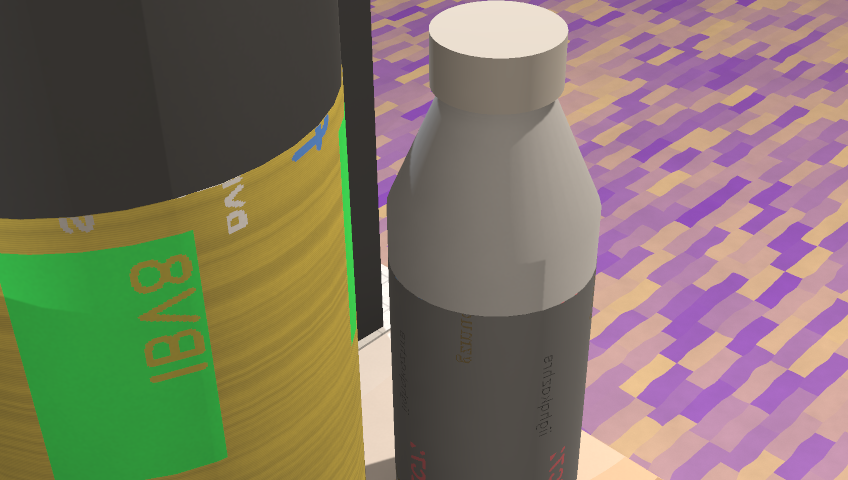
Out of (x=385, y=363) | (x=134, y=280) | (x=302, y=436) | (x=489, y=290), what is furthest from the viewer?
(x=385, y=363)

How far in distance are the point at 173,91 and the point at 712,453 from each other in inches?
43.36

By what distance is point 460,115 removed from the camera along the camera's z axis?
0.246 m

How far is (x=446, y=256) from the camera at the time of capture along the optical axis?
252 mm

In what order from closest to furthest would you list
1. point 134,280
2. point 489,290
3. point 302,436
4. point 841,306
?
1. point 134,280
2. point 302,436
3. point 489,290
4. point 841,306

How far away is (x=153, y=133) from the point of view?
16.6 centimetres

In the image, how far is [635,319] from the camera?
136.9 centimetres

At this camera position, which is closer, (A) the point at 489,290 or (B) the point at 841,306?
(A) the point at 489,290

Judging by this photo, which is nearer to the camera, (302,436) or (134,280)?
(134,280)

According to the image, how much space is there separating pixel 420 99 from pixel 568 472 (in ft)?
5.142

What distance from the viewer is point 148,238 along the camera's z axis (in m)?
0.175

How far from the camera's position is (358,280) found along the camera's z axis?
372 millimetres

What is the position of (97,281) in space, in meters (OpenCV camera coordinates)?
(-0.051, 0.006, 0.176)

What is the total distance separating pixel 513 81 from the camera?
0.236 m

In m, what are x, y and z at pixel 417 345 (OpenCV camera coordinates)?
(-0.002, 0.025, 0.273)

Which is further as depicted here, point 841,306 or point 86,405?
point 841,306

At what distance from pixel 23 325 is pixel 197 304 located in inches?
1.07

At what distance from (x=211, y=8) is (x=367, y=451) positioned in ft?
0.679

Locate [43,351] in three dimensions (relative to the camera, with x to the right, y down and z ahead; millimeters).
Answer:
(-61, 18, 184)

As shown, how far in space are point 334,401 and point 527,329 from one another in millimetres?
56

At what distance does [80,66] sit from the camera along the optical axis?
0.157 meters

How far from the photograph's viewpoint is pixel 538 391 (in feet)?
0.897

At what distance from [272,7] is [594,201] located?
11.4 centimetres
